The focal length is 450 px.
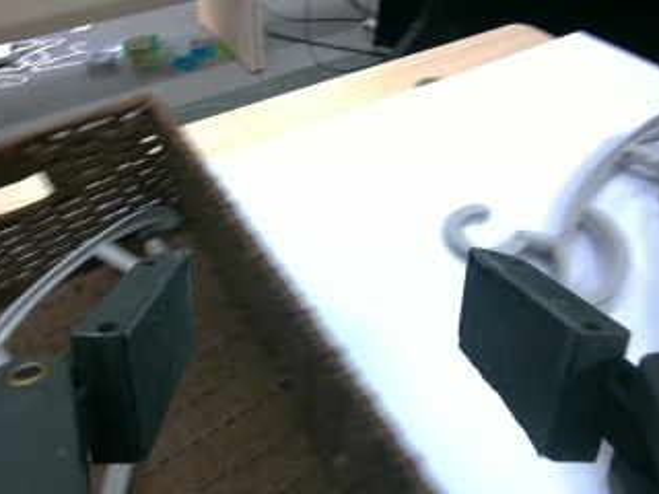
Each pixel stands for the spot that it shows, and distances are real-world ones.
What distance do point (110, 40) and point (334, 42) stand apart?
1.074 m

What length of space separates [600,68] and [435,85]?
0.226 m

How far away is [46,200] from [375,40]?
163.7 cm

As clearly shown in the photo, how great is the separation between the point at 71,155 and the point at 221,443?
0.218 meters

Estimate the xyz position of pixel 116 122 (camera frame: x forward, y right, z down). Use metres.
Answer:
(0.300, -0.150, -0.088)

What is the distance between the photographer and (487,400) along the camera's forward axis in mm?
302

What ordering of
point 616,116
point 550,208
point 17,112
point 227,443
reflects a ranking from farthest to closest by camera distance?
point 17,112
point 616,116
point 550,208
point 227,443

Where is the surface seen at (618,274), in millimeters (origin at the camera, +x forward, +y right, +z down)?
(372, 228, 22)

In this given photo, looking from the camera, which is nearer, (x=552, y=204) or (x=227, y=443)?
(x=227, y=443)

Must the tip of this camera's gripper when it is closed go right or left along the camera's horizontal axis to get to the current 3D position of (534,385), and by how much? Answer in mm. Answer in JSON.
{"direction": "right", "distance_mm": 35}

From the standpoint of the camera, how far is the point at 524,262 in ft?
0.318

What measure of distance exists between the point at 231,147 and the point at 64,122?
0.226 metres

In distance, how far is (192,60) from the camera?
193.4 centimetres

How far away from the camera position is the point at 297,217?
39.6 centimetres

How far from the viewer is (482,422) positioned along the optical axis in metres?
0.291

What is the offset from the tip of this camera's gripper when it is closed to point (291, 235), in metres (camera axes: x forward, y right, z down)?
(0.268, -0.034, -0.016)

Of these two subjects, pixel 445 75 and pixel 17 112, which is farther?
pixel 17 112

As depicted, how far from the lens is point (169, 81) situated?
6.021 feet

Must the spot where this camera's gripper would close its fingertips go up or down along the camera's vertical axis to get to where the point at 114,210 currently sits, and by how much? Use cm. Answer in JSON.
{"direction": "up", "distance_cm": 3.5}

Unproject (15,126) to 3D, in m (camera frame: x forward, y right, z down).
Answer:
(1.588, -1.199, -0.461)

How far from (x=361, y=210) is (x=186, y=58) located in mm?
1834

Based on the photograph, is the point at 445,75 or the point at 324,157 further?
the point at 445,75

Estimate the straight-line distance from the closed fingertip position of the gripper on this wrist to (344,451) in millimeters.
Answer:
152

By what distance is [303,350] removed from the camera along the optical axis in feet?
0.697

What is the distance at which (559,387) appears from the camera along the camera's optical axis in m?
0.075

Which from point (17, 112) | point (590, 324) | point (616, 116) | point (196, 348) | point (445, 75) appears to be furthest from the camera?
point (17, 112)

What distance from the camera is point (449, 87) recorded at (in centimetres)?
55.9
